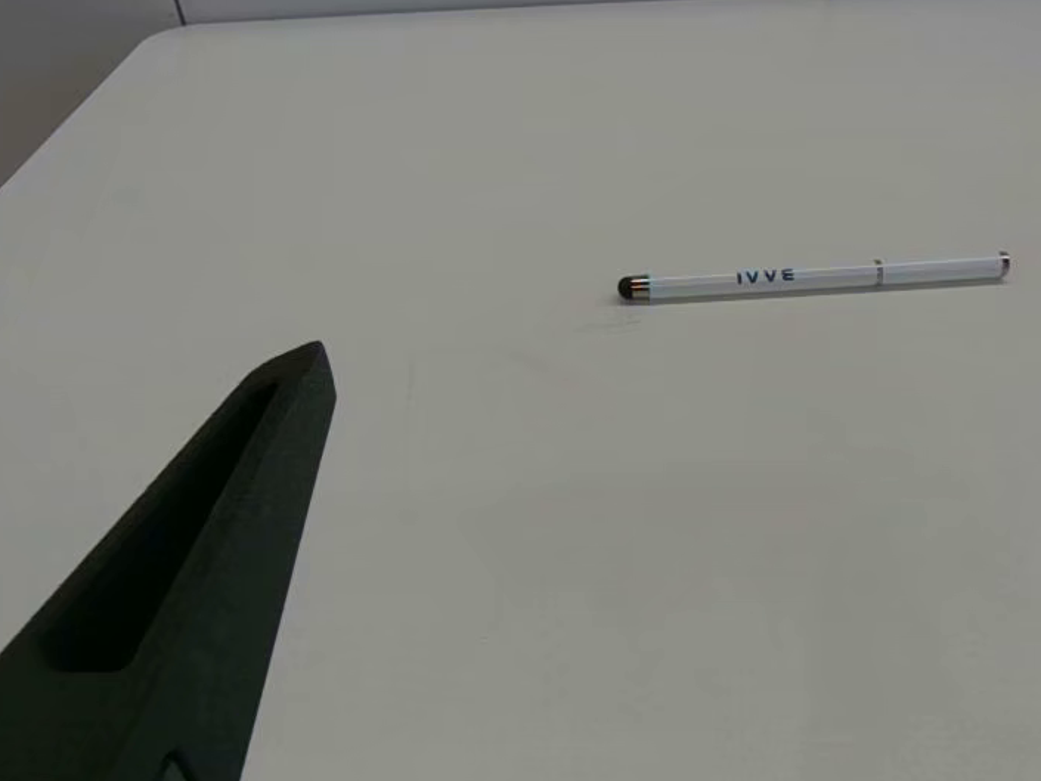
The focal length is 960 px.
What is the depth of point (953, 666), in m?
0.225
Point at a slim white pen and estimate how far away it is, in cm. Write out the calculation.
Position in the image: (975, 269)
Edge pixels: (619, 289), (1009, 265)
Size in pixels = sqrt((1009 - 619)^2 + (289 - 265)^2) = 391 px
True size: about 14.1 cm
Depth = focal length * true size / size in pixels = 960 * 14.1 / 391 = 34.6 cm
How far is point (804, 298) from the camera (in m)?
0.343
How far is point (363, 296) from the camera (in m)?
0.356
